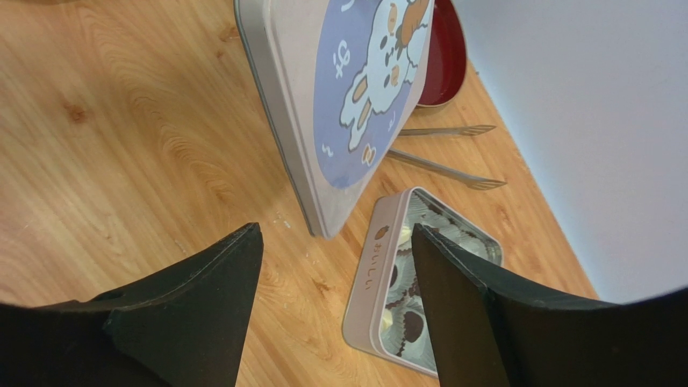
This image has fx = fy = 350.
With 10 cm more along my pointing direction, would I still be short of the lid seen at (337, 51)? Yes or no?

no

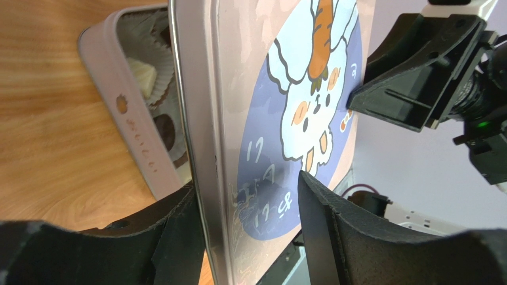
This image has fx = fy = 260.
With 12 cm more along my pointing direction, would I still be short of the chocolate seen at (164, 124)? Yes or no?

no

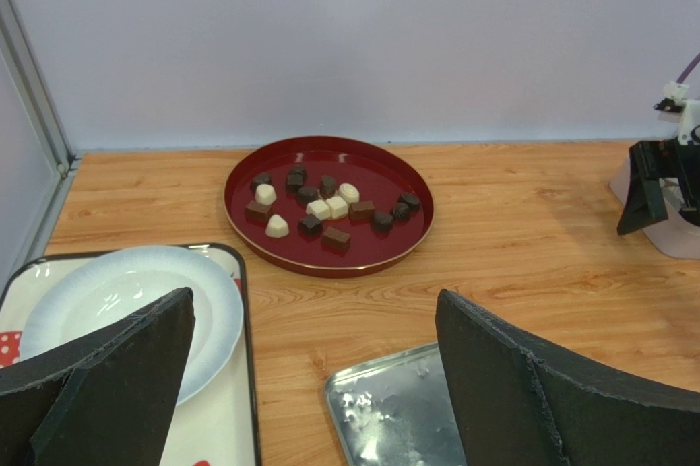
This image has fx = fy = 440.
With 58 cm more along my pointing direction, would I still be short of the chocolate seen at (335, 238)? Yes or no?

no

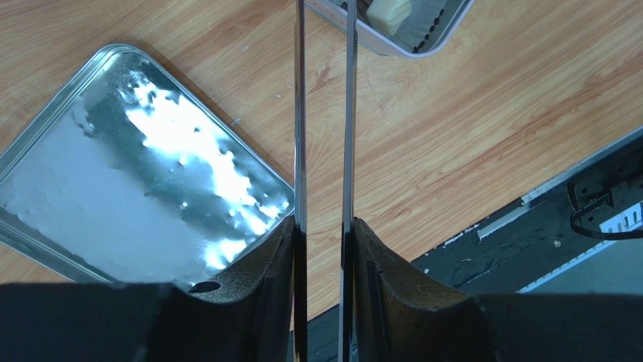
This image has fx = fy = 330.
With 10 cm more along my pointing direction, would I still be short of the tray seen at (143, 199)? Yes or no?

no

